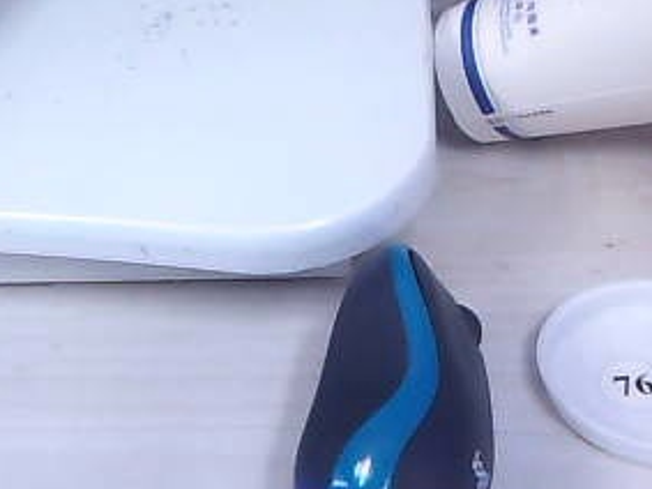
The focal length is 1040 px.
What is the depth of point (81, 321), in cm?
37.4
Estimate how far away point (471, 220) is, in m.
0.378
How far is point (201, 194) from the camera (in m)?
0.326
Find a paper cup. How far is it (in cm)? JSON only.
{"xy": [586, 42], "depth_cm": 34.2}
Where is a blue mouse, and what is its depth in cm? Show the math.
Pixel: (392, 478)
Opposite edges: (313, 402), (492, 456)
Size in pixels = sqrt((492 - 313)^2 + (456 - 402)^2) = 187 px
Real size ≈ 4.6 cm
Distance = focal length * real size / size in pixels = 1040 * 4.6 / 187 = 25.6 cm
